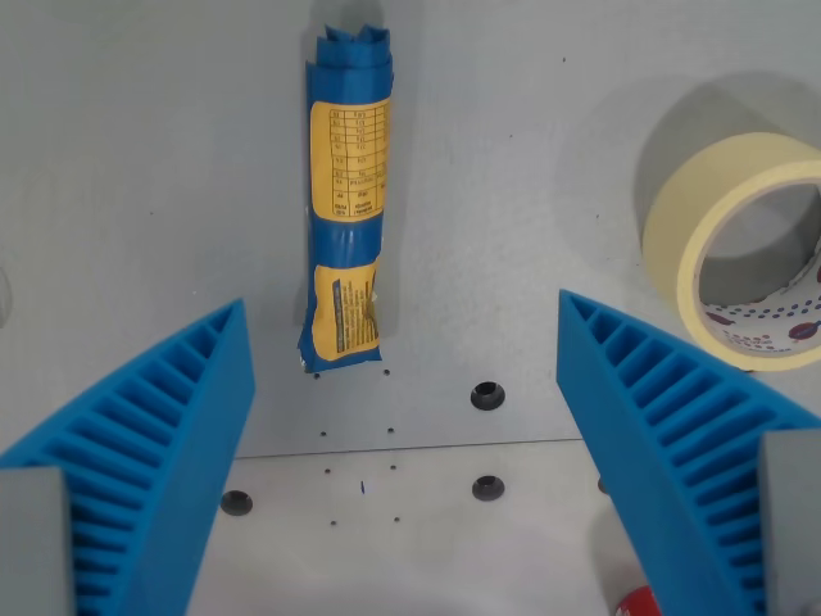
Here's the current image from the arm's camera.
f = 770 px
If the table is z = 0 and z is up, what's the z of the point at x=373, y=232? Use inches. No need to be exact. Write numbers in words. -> one inch
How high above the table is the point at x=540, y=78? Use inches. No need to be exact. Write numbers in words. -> zero inches
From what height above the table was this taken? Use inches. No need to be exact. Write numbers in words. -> fourteen inches
